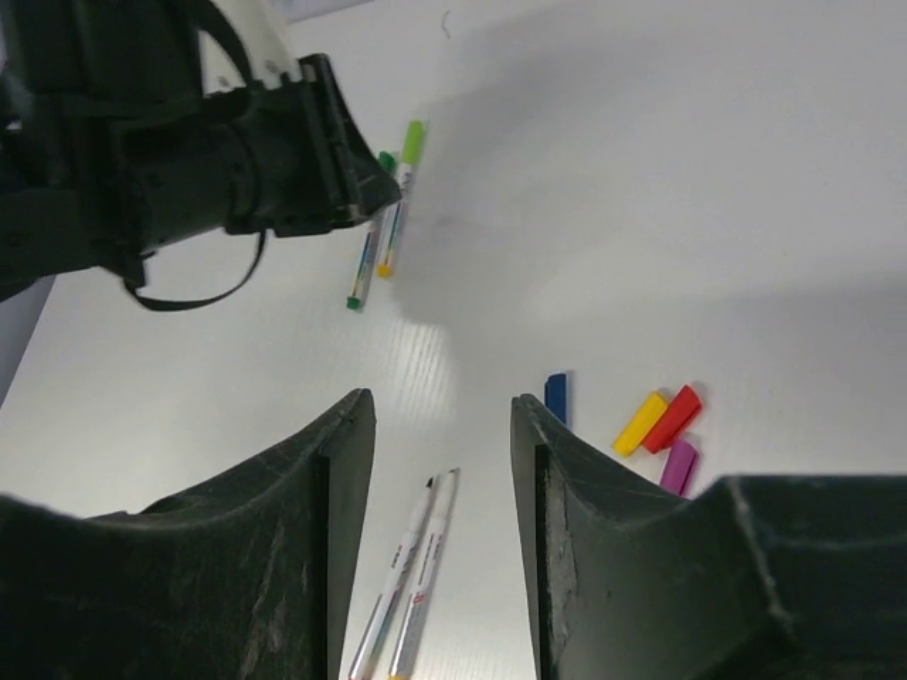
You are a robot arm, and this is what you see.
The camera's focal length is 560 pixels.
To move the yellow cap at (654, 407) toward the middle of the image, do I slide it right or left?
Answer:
left
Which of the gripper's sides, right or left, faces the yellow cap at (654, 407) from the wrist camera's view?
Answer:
right
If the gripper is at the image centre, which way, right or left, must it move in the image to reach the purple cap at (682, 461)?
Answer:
right
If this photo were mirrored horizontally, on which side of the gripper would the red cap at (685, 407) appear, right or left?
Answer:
left
